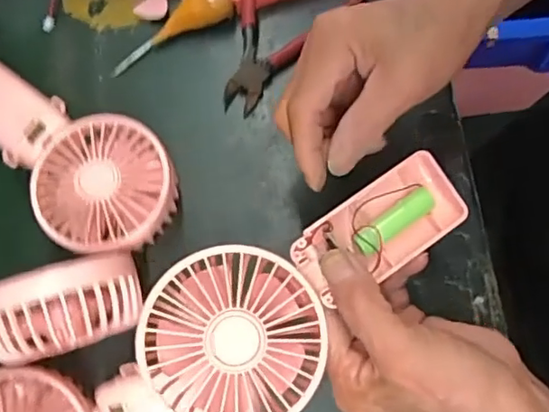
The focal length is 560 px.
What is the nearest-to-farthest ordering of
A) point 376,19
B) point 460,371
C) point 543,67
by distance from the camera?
1. point 460,371
2. point 376,19
3. point 543,67

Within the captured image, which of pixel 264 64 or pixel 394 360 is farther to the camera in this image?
pixel 264 64

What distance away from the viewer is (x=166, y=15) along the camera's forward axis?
0.425 metres

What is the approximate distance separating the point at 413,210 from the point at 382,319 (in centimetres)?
7.2

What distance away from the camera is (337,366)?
0.288 metres

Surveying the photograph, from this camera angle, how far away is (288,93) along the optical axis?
0.301 meters

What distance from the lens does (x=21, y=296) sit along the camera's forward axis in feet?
0.976

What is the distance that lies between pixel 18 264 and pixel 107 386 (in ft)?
0.913

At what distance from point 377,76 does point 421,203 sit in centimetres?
7.3

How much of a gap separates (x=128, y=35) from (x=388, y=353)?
1.013 feet

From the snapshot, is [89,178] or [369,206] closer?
[369,206]

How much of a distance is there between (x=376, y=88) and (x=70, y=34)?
25.9cm

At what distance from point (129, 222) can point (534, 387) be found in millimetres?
244

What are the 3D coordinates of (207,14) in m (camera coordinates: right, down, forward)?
(-0.049, -0.140, 0.416)

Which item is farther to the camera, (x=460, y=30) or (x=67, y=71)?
(x=67, y=71)

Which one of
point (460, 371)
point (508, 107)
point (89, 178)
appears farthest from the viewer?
point (508, 107)

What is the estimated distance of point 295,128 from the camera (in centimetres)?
29.9

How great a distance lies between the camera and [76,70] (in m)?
0.429

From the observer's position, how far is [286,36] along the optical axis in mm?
427

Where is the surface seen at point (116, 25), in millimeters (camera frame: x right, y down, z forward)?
(-120, -137, 436)

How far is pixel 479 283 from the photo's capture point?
1.228 feet

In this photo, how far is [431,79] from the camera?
0.290 metres

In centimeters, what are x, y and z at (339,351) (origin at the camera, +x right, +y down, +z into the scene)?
(3.4, 7.6, 29.0)
